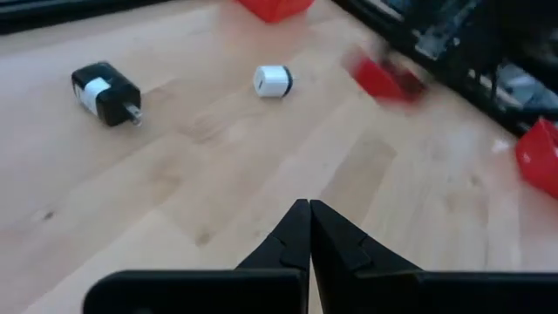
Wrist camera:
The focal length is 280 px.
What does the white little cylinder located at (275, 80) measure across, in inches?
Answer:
1.7 inches
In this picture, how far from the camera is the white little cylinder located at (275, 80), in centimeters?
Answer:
30.3 centimeters
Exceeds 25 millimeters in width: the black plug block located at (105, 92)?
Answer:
yes
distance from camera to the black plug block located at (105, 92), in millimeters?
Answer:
209 millimeters
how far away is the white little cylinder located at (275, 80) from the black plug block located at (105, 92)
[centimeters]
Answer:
16.0 centimeters
